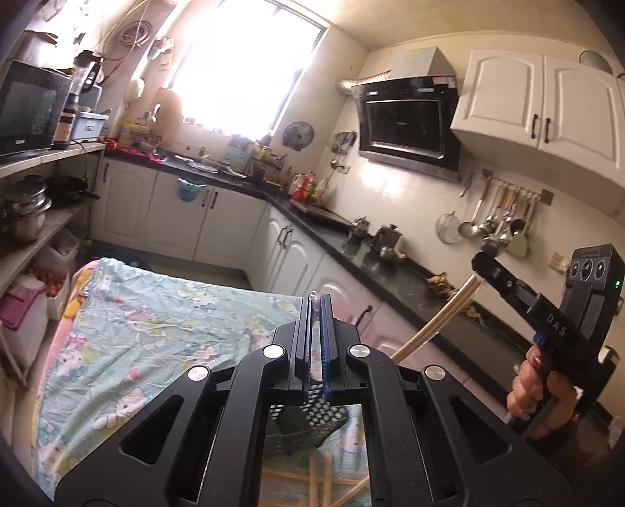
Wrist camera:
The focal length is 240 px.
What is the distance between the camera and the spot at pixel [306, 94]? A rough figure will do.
2.0 meters.
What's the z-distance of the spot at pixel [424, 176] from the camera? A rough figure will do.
Maybe 1.3 meters.
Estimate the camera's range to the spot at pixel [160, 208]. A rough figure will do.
Approximately 1.4 meters.
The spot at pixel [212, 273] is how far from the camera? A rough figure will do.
Looks like 1.7 meters.
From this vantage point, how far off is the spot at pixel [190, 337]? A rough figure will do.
Looks like 0.4 meters.
